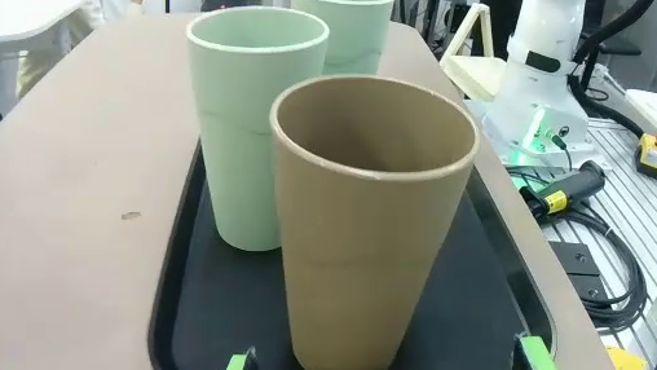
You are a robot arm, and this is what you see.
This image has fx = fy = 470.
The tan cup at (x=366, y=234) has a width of 0.073 m.
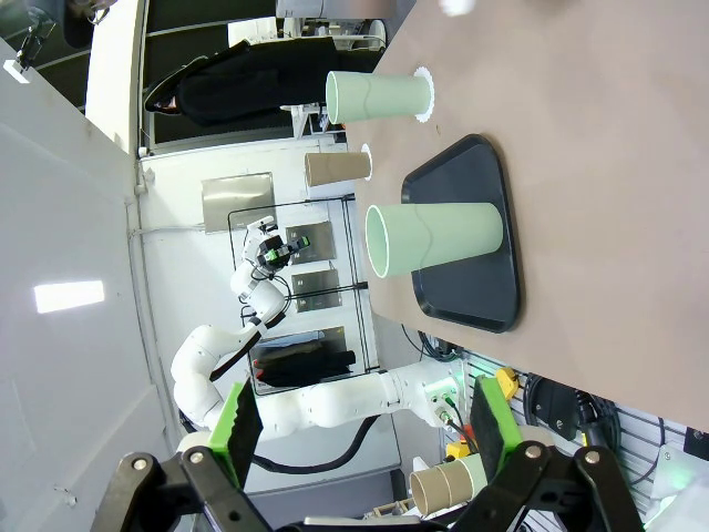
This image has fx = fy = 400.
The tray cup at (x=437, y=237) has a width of 0.072 m.
